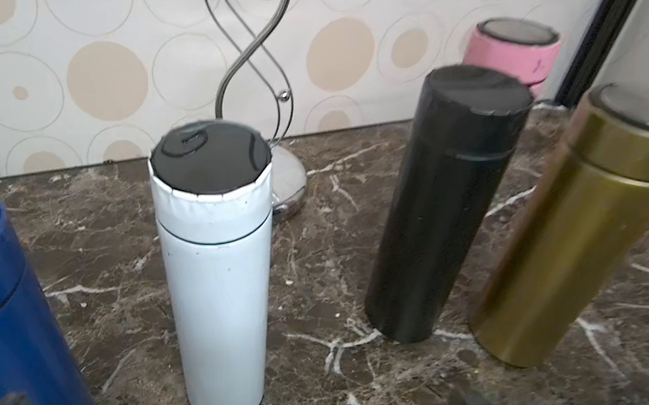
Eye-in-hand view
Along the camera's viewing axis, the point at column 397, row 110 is 717mm out.
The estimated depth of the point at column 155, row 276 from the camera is 412mm.
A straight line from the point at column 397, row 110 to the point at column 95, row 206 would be 491mm long.
